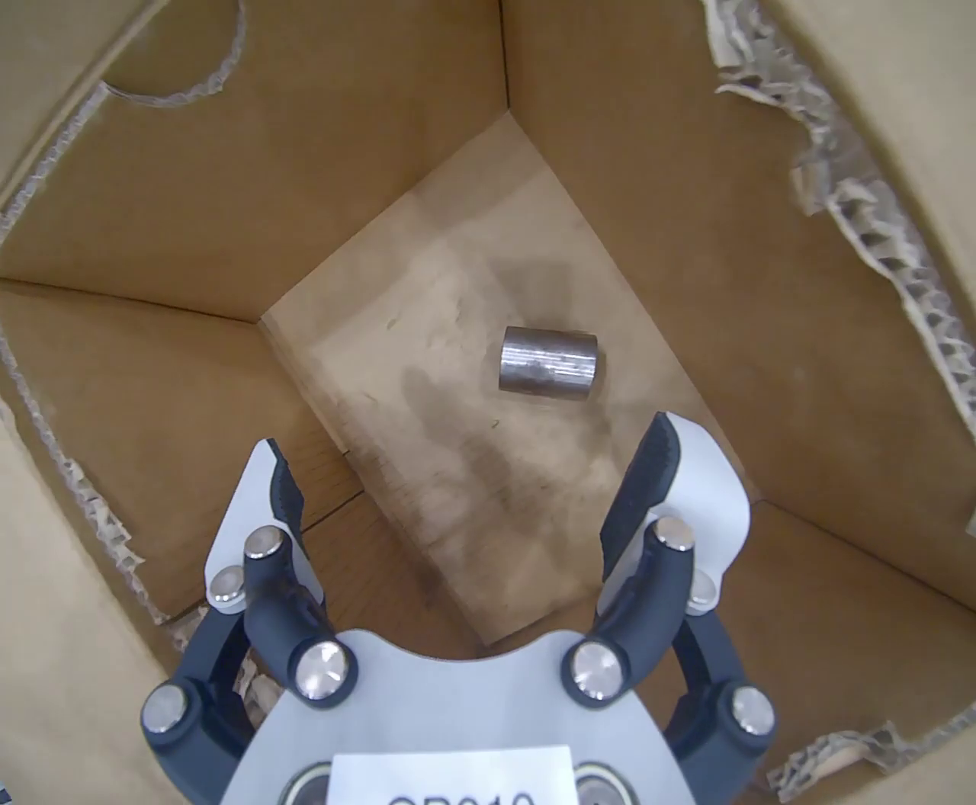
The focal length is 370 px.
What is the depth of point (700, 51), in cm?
8.5
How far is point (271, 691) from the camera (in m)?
0.132
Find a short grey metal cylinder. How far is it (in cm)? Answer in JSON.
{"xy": [548, 368], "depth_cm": 20.0}
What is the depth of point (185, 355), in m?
0.188
